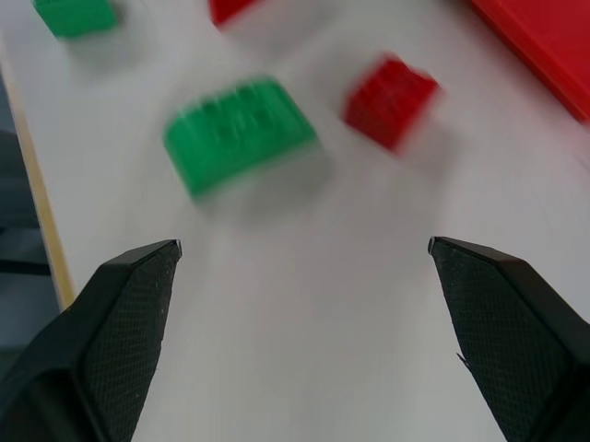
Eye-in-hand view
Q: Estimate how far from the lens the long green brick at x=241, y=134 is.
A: Close to 16 centimetres.
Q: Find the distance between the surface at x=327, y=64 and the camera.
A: It's about 20 centimetres away.
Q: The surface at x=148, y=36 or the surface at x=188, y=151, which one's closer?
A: Looks like the surface at x=188, y=151.
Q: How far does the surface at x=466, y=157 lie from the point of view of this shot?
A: I'd estimate 18 centimetres.
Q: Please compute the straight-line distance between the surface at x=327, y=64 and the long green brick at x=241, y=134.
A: Around 7 centimetres, point to point.
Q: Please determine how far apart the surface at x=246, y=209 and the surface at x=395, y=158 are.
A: That's roughly 7 centimetres.
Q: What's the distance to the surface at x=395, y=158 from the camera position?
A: Roughly 18 centimetres.
